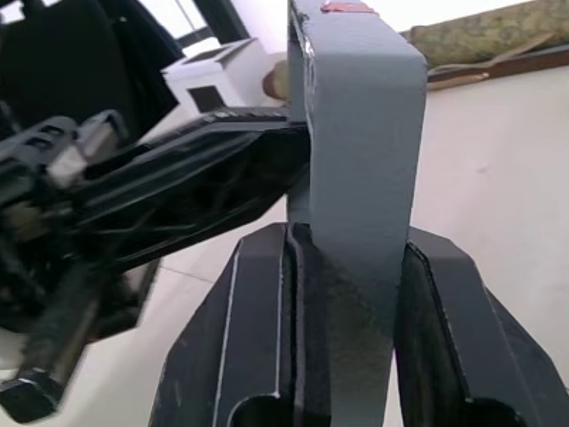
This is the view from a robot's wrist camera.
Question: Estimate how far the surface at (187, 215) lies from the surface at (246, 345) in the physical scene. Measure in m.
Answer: Approximately 0.085 m

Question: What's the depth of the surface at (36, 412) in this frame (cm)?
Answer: Approximately 11.4 cm

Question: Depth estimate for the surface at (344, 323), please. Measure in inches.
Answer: Approximately 3.5 in

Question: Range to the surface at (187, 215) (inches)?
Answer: Approximately 5.7 in

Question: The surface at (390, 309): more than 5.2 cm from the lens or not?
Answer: Yep

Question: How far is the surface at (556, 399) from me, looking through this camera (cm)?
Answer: Approximately 6.2 cm

